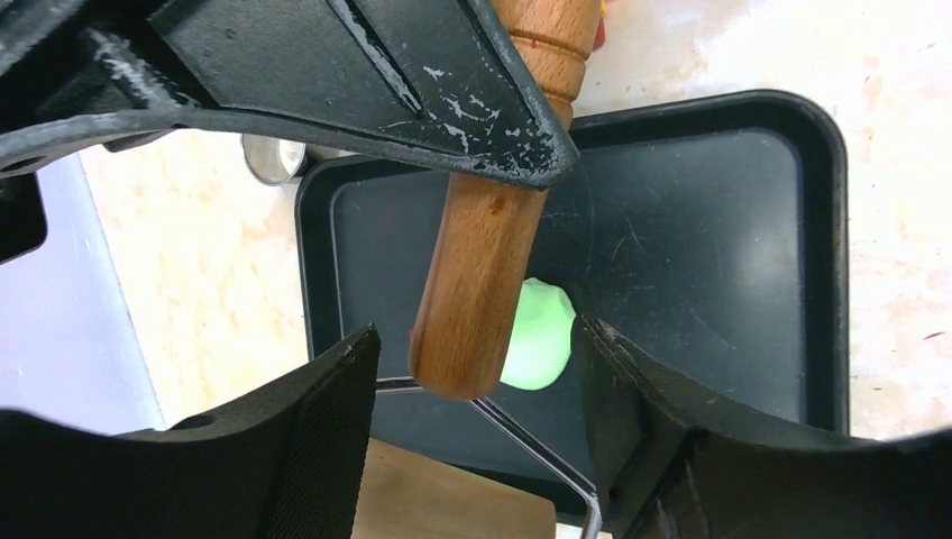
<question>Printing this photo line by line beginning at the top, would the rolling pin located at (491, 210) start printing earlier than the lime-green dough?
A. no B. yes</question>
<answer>B</answer>
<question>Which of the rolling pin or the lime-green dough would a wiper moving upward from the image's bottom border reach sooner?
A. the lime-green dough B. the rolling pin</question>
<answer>A</answer>
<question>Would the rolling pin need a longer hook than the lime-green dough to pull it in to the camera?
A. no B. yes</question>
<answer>A</answer>
